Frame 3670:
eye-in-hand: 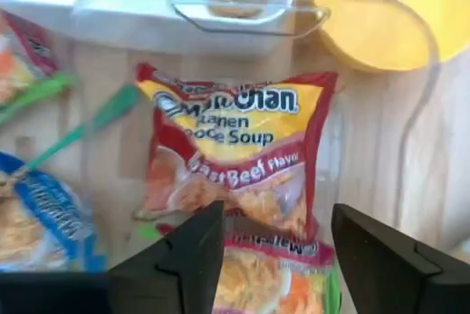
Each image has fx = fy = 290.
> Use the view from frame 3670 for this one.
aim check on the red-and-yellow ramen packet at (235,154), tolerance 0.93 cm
No
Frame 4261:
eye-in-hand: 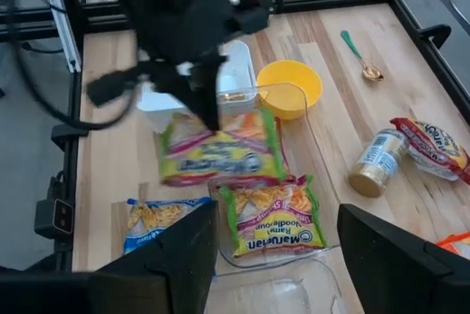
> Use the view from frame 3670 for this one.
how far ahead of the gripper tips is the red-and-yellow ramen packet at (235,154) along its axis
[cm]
~6.9 cm
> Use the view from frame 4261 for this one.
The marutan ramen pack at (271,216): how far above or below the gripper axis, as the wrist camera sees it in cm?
Down by 15.5 cm
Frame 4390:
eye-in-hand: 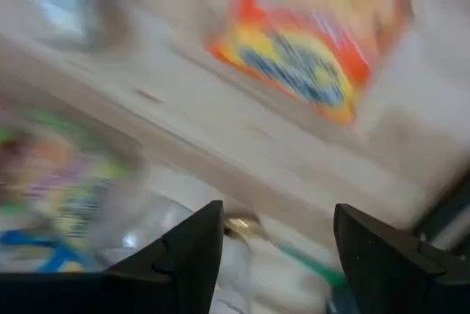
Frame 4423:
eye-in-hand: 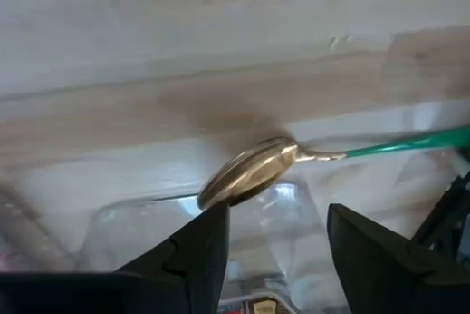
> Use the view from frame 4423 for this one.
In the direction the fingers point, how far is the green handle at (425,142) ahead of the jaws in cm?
~9.2 cm
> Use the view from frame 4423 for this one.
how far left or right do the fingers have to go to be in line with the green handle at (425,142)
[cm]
Right by 10.4 cm
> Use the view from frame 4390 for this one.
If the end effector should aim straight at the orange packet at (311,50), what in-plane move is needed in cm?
Right by 3.8 cm / up by 5.9 cm
